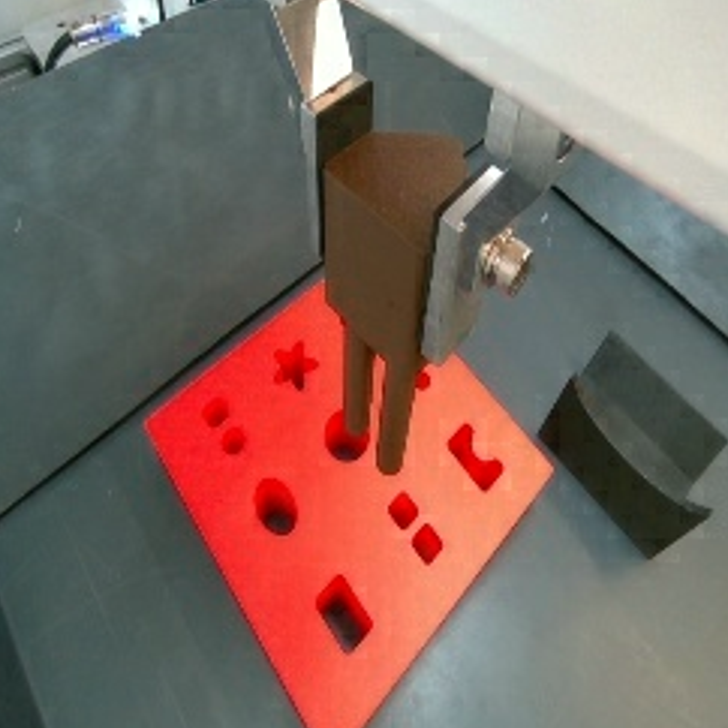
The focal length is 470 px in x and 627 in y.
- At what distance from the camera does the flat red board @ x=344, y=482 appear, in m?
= 0.355
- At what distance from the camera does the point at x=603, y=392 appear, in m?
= 0.462
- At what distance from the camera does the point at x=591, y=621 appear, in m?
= 0.372
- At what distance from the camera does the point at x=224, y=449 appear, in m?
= 0.366
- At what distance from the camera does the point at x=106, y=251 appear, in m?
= 0.393
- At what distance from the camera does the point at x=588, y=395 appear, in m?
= 0.460
